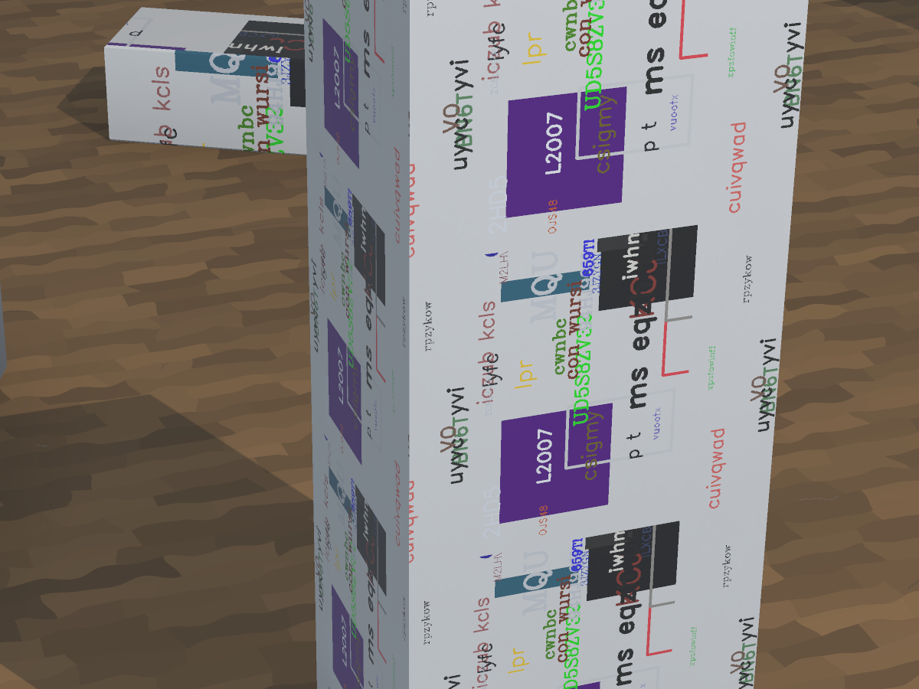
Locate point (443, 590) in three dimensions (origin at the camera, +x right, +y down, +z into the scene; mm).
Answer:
(-3, 46, 448)

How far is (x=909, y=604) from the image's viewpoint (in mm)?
597

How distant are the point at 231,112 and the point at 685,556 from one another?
1.398 ft

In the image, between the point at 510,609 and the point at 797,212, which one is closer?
the point at 510,609

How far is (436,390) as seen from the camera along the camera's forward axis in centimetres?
42.8

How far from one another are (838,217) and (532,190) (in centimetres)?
41.1

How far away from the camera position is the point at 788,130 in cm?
43.0

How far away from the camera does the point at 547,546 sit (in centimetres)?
45.2

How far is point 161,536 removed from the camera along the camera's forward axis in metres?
0.62

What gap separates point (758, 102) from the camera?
425mm

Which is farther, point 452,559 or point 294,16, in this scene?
point 294,16

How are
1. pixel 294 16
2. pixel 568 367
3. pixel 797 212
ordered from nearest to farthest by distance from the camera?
pixel 568 367 → pixel 797 212 → pixel 294 16

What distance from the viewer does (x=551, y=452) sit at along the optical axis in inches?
17.43

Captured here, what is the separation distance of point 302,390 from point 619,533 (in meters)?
0.25

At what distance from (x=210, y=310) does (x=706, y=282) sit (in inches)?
12.92

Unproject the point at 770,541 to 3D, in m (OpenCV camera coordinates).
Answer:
(0.081, 0.051, 0.624)

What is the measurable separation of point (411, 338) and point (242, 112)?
44.3 centimetres

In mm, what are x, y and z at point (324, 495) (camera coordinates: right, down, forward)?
(-28, 31, 496)

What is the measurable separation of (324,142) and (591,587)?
0.10 m

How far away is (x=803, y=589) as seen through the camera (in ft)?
1.98

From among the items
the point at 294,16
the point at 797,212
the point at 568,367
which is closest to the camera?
the point at 568,367

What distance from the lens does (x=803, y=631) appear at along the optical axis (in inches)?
23.07
